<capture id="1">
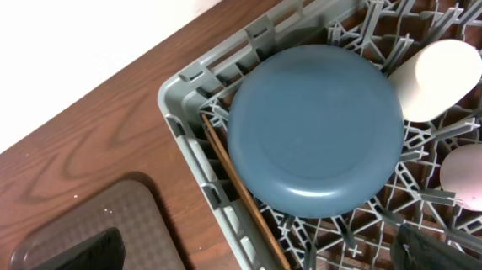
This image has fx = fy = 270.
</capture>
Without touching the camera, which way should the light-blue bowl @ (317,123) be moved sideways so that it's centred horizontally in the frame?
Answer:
left
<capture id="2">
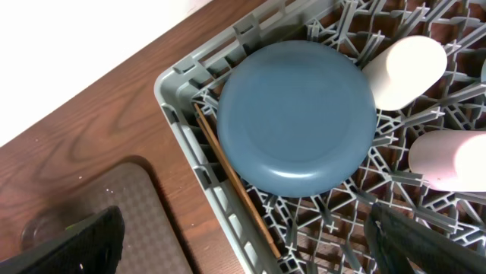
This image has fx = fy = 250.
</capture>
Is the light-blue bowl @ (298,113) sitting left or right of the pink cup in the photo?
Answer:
left
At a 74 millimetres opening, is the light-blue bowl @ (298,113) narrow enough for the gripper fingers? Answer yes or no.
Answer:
no
